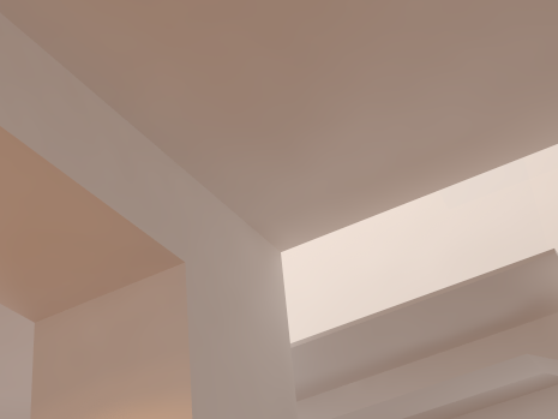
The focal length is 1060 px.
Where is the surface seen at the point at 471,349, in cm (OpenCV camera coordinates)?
(78, 57, 429)

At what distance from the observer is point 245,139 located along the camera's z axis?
12.2ft

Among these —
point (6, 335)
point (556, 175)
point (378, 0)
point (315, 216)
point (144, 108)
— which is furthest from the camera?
point (556, 175)

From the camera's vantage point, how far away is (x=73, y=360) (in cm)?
363

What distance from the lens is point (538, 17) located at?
3330mm

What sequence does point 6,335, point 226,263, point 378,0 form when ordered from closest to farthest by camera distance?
point 378,0 < point 226,263 < point 6,335

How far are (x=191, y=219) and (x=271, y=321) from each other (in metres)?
0.55

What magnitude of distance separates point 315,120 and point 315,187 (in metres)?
0.39

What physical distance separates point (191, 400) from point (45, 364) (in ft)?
2.17

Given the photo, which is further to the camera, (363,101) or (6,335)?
(6,335)

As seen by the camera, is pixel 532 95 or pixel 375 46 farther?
pixel 532 95

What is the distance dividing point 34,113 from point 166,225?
2.09 ft

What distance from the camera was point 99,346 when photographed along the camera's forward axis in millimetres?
3603

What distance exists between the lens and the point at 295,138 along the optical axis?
12.2 ft

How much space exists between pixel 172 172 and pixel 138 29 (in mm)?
639

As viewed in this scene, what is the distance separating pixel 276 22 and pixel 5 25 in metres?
0.78

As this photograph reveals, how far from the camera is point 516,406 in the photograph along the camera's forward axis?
188 inches

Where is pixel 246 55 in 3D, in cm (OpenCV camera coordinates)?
(-10, -48, 338)

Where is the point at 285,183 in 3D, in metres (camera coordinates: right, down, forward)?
(0.02, -0.10, 3.94)

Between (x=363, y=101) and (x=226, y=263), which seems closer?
(x=363, y=101)

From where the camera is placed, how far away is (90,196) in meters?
3.24

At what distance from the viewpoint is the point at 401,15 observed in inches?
129

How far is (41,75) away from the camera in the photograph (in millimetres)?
3226
